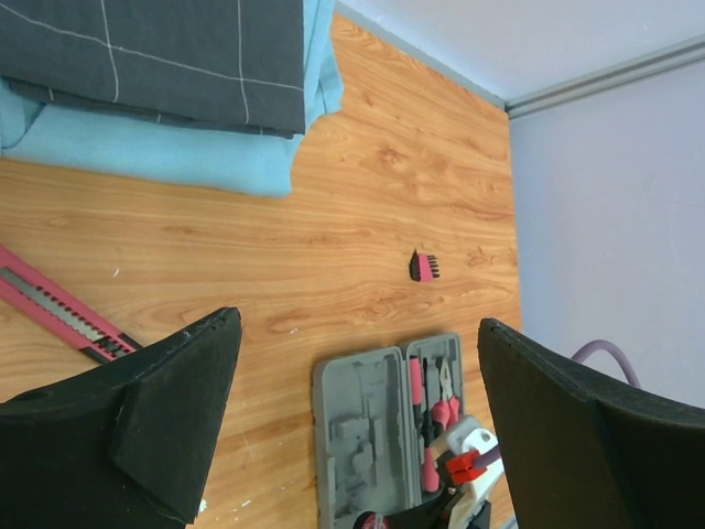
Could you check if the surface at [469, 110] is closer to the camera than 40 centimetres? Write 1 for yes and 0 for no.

0

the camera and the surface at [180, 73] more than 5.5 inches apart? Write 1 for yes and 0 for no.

1

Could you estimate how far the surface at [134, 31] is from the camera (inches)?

Estimated at 10.8 inches.

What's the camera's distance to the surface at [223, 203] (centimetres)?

Somewhere near 36.7 centimetres.

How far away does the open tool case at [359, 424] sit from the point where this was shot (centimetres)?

The open tool case at [359, 424] sits about 44.3 centimetres away.

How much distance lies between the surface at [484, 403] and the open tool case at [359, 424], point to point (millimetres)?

They're about 303 millimetres apart.

